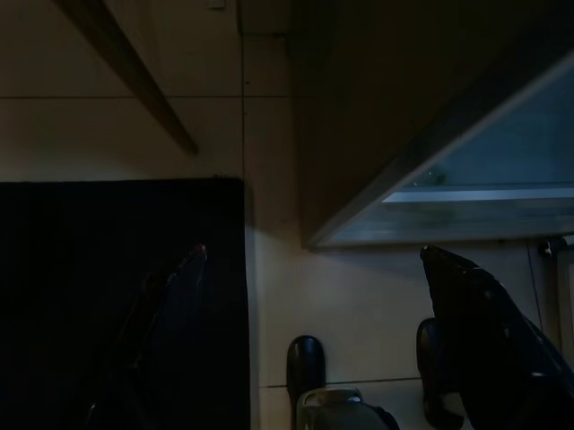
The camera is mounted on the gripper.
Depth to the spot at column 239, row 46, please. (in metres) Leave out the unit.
0.767
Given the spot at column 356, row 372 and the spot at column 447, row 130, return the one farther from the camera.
spot at column 356, row 372
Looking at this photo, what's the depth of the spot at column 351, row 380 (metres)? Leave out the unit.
0.649
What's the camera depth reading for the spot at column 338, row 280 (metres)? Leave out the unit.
0.683
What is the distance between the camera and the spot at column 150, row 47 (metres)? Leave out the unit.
0.750
